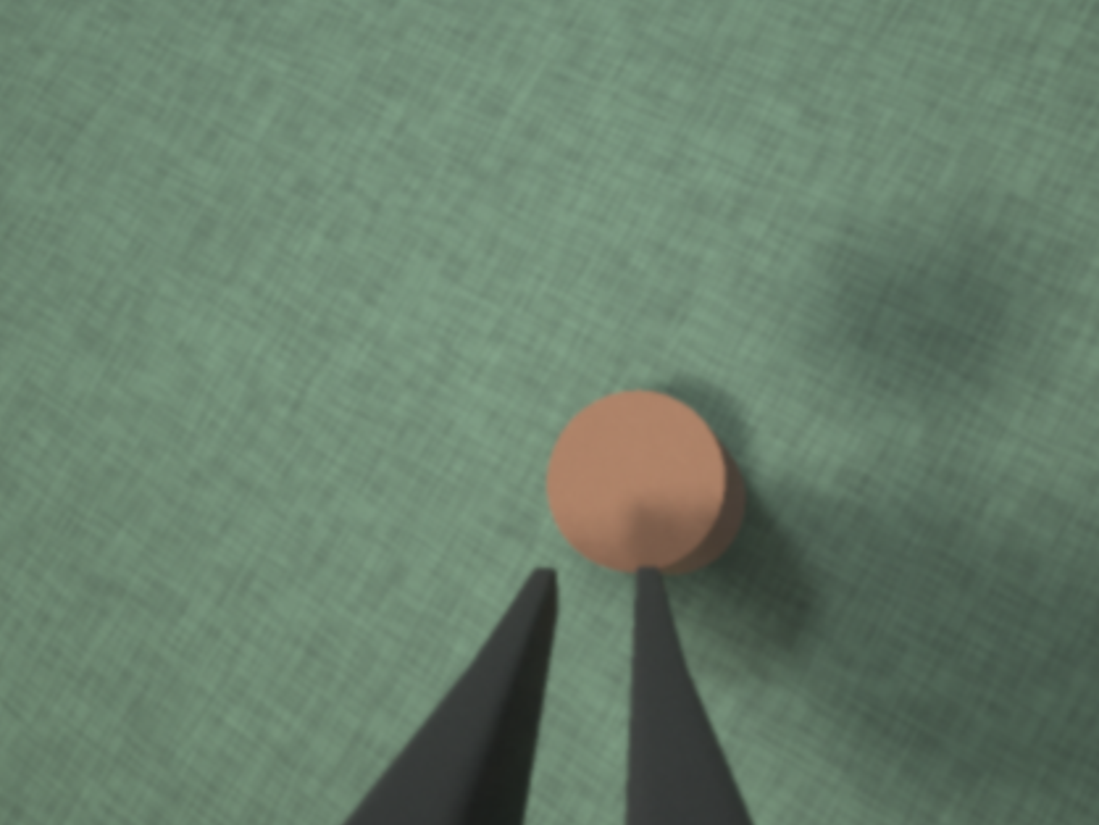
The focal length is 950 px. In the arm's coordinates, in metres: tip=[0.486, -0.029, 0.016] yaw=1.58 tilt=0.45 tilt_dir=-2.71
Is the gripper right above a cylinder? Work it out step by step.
Cylinder: at (645, 484)
Going straight down, the gripper lands at: (692, 587)
Error right in the picture: about -0.003 m
Error up in the picture: about 0.025 m
Picture right, in the arm's axes = (cos(yaw), sin(yaw)) = (cos(1.58), sin(1.58)) = (-0.009, 1.000)
Picture up, in the arm's axes = (-sin(yaw), cos(yaw)) = (-1.000, -0.009)
Move = error right * picture right + error up * picture up = -0.003 * (-0.009, 1.000) + 0.025 * (-1.000, -0.009) = (-0.025, -0.003) m
New position = tip + move = (0.486, -0.029) + (-0.025, -0.003) = (0.461, -0.032) m
Length of the move = sqrt((-0.025)^2 + (-0.003)^2) = 0.025 m
Lined up (within 0.02 m)? 0.025 >= 0.02, so no
